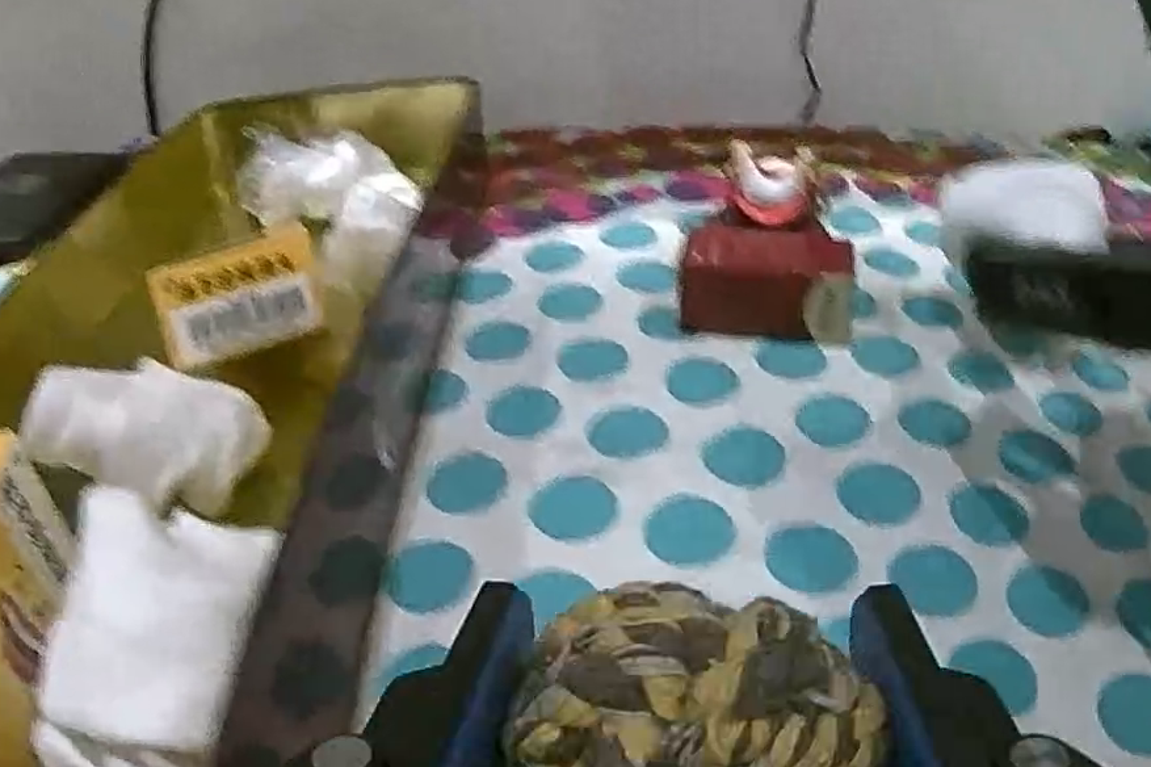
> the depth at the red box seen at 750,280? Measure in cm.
Estimated at 27 centimetres.
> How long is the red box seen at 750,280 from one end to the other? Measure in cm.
Maybe 6 centimetres.
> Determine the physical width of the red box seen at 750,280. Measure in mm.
About 38 millimetres across.
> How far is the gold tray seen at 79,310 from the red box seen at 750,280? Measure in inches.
It comes to 10 inches.
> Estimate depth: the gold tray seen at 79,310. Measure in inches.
The gold tray seen at 79,310 sits about 10 inches away.
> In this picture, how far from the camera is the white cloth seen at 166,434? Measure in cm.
Depth: 18 centimetres.
